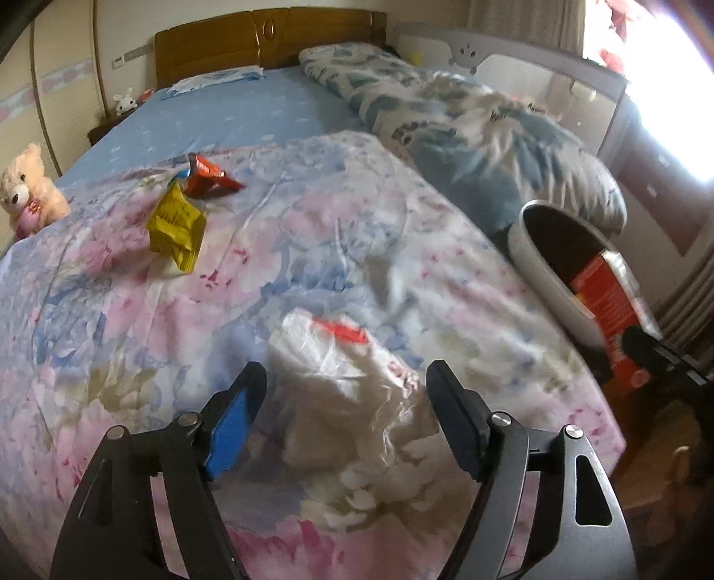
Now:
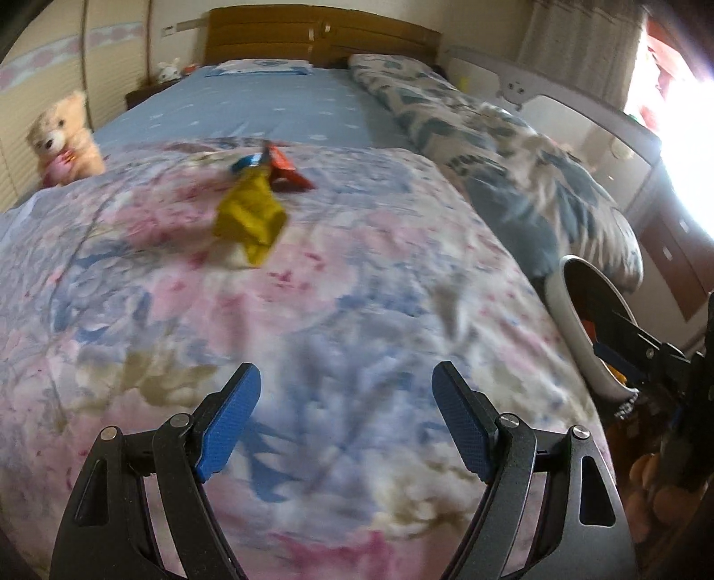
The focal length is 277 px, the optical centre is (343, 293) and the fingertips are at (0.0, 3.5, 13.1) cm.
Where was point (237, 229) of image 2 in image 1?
[166, 242]
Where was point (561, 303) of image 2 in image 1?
[524, 250]
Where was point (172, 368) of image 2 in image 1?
[123, 377]
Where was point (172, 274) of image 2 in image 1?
[121, 294]
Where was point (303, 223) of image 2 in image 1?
[233, 223]
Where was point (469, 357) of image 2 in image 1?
[405, 325]
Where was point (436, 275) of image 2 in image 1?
[367, 246]
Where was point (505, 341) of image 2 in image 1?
[453, 302]
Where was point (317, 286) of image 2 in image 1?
[241, 279]
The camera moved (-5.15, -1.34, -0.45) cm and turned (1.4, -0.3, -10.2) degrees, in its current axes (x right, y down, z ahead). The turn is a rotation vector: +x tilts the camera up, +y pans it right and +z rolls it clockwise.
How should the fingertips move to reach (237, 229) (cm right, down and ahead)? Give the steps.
Same point in image 1: (166, 242)
Lens distortion: too large to triangulate
Depth ≈ 18.7 cm
Right of the camera ≈ -7.8 cm
Down from the camera ≈ -4.6 cm
Offset = (right, down, depth) - fingertips = (-7.8, -4.6, 18.7) - (0.0, 3.5, 13.1) = (-7.8, -8.1, 5.6) cm
Between the fingers? no
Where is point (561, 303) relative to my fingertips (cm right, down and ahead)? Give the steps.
Same point in image 1: (524, 250)
Lens distortion: too large to triangulate
Depth ≈ 21.7 cm
Right of the camera ≈ 22.2 cm
Down from the camera ≈ 1.0 cm
Offset = (right, down, depth) - fingertips = (22.2, 1.0, 21.7) - (0.0, 3.5, 13.1) = (22.2, -2.5, 8.6) cm
Between the fingers? no
